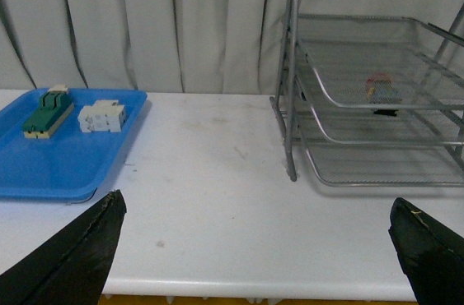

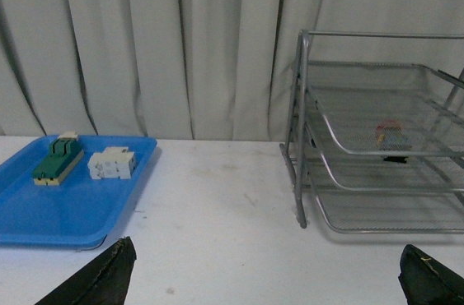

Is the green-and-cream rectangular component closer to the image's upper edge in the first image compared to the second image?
yes

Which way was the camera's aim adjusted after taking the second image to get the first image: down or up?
down

